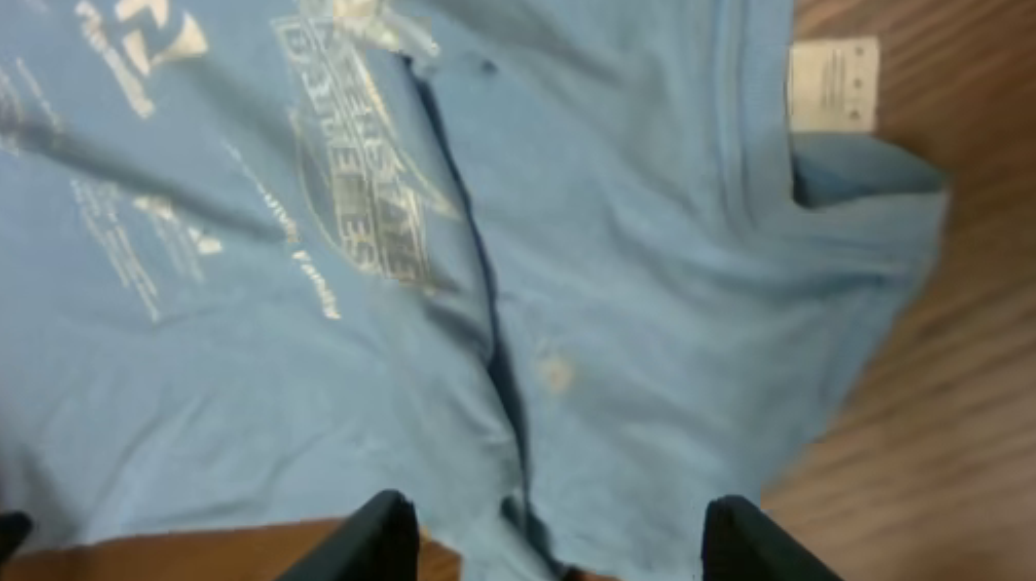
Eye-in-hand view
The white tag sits 19 cm from the camera.
